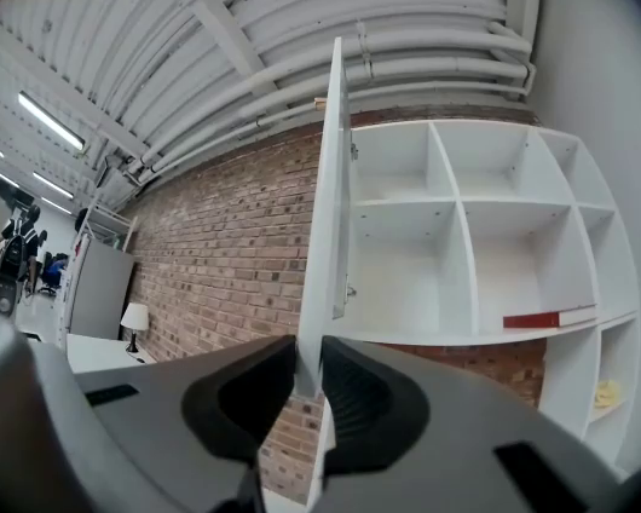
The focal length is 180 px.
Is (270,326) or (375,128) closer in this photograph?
(375,128)

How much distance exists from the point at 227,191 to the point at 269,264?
2.363ft

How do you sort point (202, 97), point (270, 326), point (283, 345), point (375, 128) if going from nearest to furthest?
point (283, 345) < point (375, 128) < point (270, 326) < point (202, 97)

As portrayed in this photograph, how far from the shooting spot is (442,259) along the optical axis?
501mm

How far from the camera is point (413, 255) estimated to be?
0.590m

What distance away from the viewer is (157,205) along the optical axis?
64.42 inches

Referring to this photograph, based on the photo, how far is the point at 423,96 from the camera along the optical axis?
2.816ft

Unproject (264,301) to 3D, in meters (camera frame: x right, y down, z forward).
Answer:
(-0.255, 0.210, 0.801)

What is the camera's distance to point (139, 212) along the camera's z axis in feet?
6.074

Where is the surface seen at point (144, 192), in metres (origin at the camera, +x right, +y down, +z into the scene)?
(-2.752, -0.976, 2.051)

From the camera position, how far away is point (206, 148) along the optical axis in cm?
128.9

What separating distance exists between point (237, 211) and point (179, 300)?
2.343 feet

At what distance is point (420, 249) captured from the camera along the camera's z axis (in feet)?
1.929

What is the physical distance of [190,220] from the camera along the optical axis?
1232mm

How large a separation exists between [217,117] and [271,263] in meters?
1.405

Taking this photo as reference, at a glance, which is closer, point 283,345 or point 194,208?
point 283,345

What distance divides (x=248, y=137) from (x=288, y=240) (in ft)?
3.694
